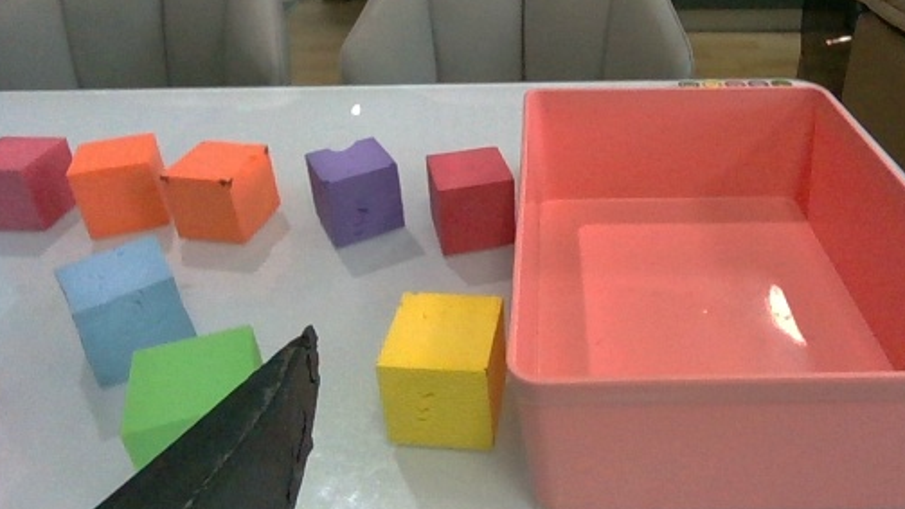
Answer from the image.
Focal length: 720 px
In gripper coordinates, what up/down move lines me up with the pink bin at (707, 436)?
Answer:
down: 7.7 inches
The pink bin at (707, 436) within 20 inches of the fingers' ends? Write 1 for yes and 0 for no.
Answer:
1
